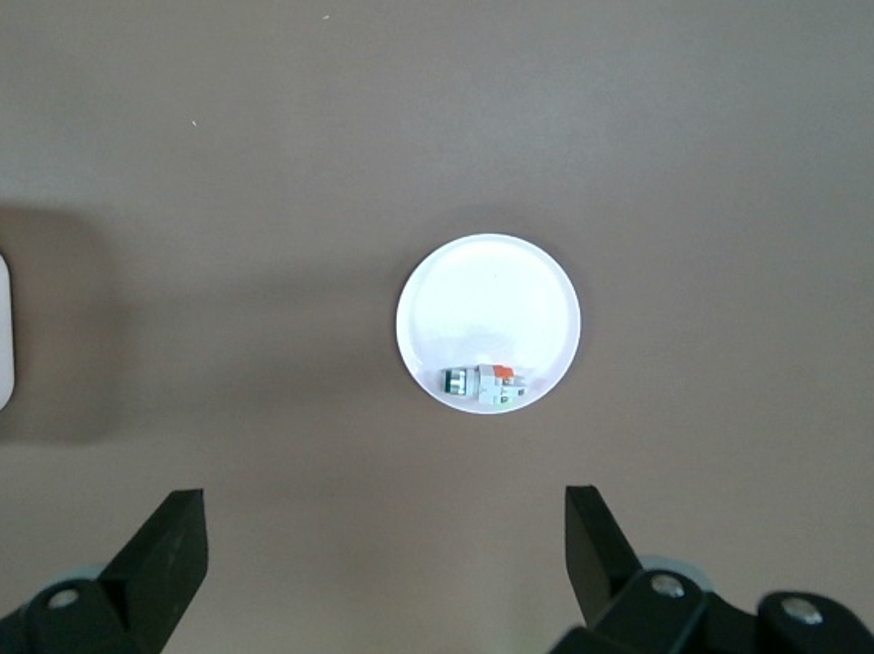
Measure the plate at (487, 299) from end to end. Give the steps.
Physical size ≈ 18.5 cm
Edges: (397, 323), (580, 323)
Size in the image = 580 - 397 = 183 px
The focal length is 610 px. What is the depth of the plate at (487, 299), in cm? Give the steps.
Depth = focal length * physical size / size in the image = 610 * 18.5 / 183 = 61.7 cm
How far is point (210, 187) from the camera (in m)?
0.617
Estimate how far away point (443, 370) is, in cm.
63.2
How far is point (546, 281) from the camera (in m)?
0.620
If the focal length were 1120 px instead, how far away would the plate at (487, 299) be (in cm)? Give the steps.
Depth = focal length * physical size / size in the image = 1120 * 18.5 / 183 = 113.2 cm
